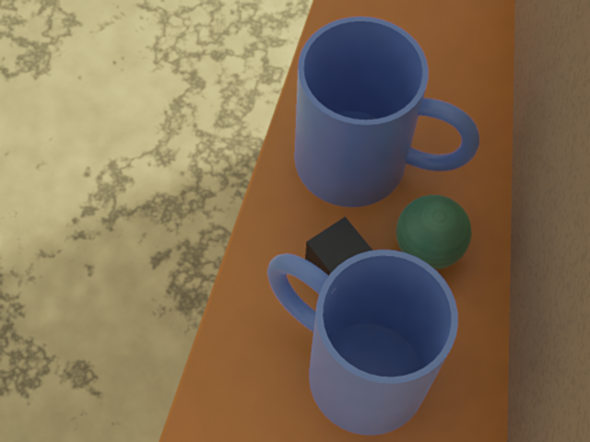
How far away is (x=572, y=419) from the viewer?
39.3cm

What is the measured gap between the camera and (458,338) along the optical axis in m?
0.536

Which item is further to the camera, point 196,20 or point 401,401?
point 196,20

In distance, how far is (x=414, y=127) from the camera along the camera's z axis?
20.62 inches

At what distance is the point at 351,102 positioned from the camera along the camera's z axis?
1.927ft

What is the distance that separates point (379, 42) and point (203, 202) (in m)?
1.006

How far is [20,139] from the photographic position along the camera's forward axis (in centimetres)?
155.7

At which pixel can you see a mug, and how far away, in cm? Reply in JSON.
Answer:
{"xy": [372, 333], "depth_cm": 53.2}

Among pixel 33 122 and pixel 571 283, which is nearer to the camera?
pixel 571 283

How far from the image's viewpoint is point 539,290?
476 millimetres

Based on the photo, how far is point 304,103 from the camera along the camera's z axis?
0.503 meters

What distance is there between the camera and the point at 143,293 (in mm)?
1444

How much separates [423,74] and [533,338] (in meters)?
0.148

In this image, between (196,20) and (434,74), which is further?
(196,20)

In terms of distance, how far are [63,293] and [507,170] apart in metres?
0.995

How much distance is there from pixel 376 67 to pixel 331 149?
66mm

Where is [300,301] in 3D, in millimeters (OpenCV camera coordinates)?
(3, 44, 512)

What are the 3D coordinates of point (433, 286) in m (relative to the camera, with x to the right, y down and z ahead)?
(0.066, 0.031, 0.451)
